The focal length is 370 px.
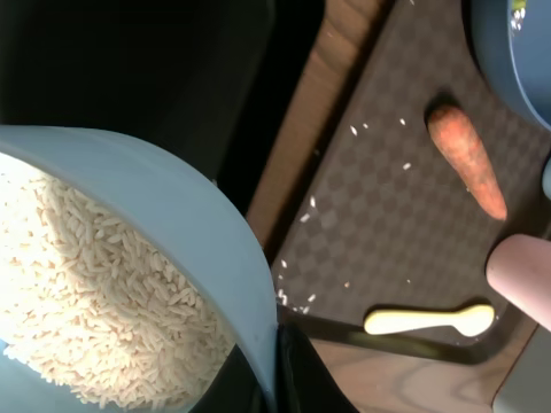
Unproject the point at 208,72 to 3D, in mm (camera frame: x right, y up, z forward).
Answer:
(-37, 73, 202)

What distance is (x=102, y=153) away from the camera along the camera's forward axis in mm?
79

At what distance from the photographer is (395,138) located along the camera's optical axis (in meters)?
0.26

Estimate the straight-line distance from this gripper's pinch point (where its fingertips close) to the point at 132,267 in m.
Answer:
0.05

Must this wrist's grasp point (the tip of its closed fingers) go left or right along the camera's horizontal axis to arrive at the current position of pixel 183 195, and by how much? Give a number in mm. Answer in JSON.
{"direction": "left", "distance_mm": 19}

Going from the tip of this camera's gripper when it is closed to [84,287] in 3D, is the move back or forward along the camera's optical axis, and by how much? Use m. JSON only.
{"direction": "forward", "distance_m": 0.027}

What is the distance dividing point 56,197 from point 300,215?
0.533 ft

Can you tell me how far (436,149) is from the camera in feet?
0.92

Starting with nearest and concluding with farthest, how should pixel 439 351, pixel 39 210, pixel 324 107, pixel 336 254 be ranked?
pixel 39 210
pixel 324 107
pixel 336 254
pixel 439 351

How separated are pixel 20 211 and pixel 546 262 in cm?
35.5

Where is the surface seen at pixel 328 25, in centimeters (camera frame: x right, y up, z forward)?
(3.2, 10.7, 22.1)

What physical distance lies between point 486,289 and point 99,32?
37.9 centimetres

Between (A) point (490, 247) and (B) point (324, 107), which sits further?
(A) point (490, 247)

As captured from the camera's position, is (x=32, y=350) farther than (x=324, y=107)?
No

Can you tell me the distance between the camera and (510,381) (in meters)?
0.43

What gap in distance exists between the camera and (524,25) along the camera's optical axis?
0.886 feet

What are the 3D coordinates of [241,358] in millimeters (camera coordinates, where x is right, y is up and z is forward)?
(-7, -30, 73)

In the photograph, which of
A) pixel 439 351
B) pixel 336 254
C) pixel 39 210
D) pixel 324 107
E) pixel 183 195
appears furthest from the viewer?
pixel 439 351

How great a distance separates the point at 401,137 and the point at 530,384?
1.157ft

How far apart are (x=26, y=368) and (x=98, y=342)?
2.5cm

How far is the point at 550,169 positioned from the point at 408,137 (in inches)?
6.36

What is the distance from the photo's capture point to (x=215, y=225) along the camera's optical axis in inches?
3.49

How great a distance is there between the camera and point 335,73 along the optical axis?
0.761 feet

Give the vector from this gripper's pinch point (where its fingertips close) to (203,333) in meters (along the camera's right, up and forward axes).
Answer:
(-0.021, -0.007, 0.024)

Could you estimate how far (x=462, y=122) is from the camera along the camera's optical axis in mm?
250

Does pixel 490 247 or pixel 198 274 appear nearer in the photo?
pixel 198 274

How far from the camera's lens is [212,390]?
6.2cm
